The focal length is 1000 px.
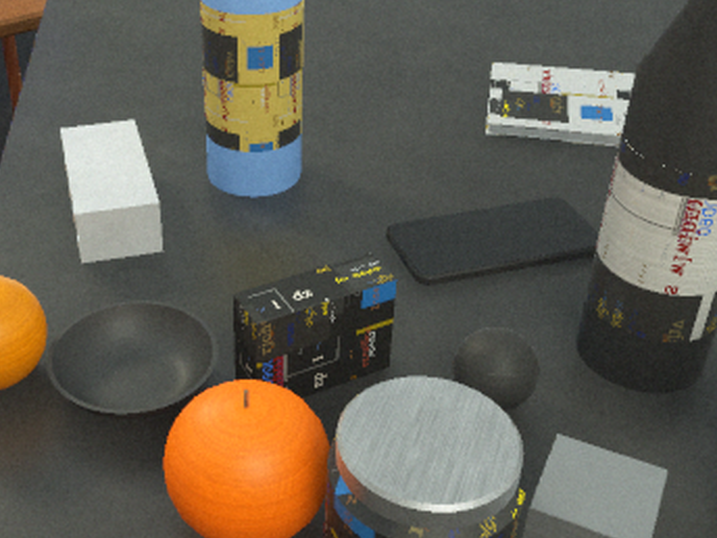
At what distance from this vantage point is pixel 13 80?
6.616ft

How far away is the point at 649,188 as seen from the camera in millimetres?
551

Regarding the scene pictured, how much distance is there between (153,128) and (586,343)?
0.427 meters

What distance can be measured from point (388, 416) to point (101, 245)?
320mm

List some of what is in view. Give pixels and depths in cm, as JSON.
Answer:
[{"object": "bottle", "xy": [697, 144], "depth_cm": 52.5}, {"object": "box", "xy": [315, 326], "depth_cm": 57.1}, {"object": "bowl", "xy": [132, 359], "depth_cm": 61.2}]

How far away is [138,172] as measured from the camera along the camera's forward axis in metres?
0.721

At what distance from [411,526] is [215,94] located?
0.415 meters

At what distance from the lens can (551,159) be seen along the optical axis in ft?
2.772

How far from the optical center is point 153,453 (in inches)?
21.88

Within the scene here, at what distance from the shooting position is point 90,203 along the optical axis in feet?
2.243

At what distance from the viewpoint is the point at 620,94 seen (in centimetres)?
92.3

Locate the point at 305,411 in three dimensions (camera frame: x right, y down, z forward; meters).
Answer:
(-0.027, 0.070, 0.494)

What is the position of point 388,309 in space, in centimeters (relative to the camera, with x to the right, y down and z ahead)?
(1.7, 2.4, 59.6)

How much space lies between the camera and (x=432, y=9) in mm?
1104
